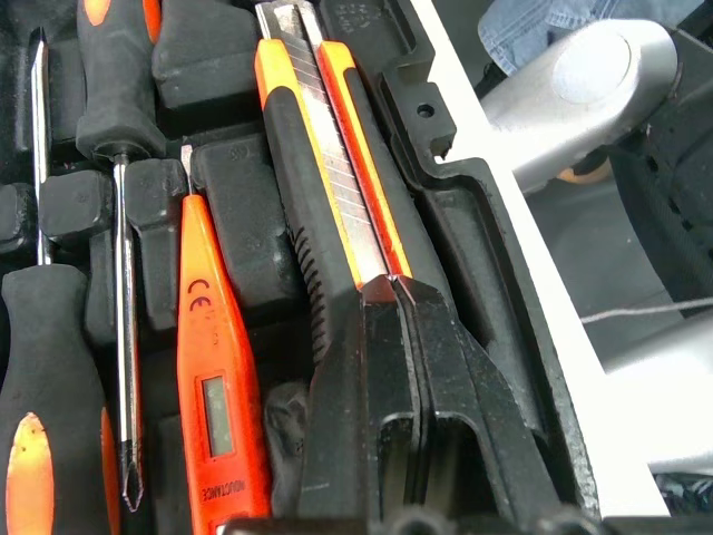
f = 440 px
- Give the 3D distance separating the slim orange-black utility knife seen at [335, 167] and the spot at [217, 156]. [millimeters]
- roughly 34 mm
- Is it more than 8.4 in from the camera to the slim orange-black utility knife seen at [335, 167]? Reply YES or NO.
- NO
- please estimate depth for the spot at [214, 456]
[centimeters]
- roughly 9.3 cm
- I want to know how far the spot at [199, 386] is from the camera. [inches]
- roughly 3.9 in
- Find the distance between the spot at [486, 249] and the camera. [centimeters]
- roughly 11.0 cm
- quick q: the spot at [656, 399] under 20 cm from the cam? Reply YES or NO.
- NO
